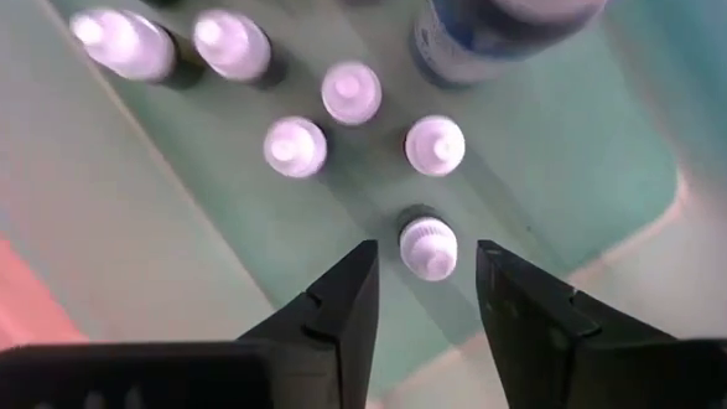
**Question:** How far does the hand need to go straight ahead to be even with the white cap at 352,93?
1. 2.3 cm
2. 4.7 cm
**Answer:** 1

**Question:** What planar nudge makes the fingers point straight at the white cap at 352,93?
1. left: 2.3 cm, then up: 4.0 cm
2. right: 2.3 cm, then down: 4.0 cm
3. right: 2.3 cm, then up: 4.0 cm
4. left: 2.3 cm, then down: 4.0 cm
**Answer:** 1

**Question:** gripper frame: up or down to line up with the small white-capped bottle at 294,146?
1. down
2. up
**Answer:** 2

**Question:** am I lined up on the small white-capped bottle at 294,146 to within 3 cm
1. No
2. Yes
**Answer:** 1

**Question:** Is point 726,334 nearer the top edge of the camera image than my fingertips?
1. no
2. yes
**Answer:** 1

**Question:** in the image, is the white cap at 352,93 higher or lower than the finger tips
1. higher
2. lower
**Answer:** 1

